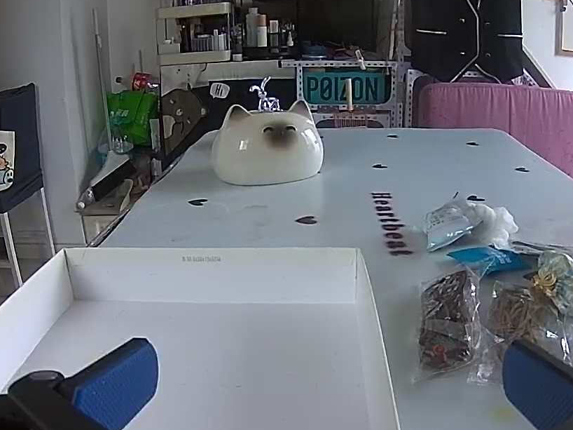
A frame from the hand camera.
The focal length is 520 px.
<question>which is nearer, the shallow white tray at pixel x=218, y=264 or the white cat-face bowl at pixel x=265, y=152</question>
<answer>The shallow white tray.</answer>
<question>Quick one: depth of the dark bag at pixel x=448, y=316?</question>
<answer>About 39.4 cm.</answer>
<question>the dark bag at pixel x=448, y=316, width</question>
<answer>About 4.0 cm.</answer>
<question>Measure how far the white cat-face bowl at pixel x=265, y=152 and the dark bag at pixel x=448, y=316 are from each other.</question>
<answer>About 45.3 cm.</answer>
